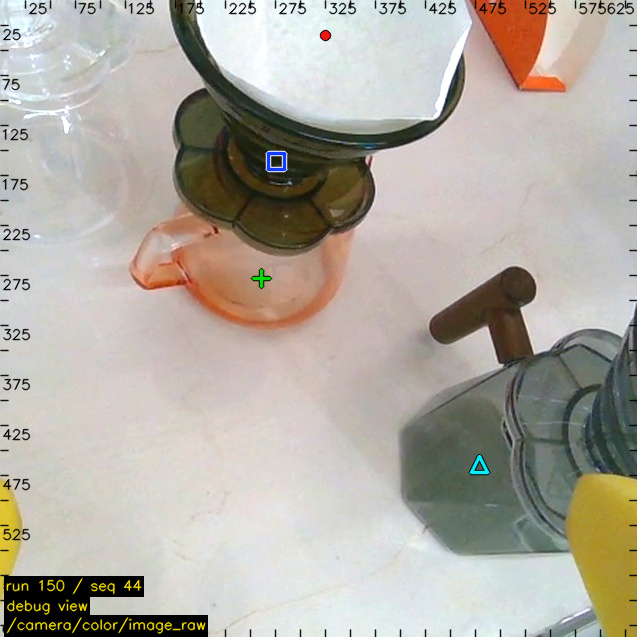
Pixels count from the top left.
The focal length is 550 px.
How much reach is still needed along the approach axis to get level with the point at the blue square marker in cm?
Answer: about 13.9 centimetres
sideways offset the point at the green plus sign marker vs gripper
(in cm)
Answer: 1.7 centimetres to the left
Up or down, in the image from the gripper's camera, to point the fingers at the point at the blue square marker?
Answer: up
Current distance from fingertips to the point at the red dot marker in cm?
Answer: about 18.9 centimetres
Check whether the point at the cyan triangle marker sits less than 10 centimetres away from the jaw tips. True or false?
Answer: false
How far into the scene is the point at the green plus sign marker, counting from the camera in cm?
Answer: about 32.6 centimetres
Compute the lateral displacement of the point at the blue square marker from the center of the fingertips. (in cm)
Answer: 0.5 centimetres to the left
